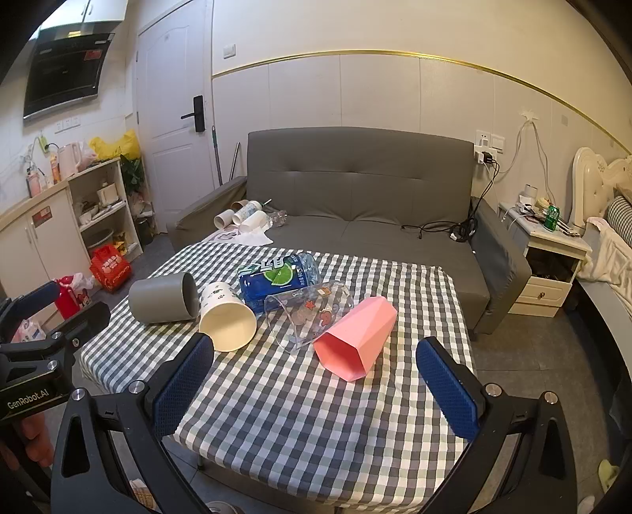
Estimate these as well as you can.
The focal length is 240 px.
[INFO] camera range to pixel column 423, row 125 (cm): 96.0
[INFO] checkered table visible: Yes.
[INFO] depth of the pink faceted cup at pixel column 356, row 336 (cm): 23.0
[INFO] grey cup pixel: column 162, row 299
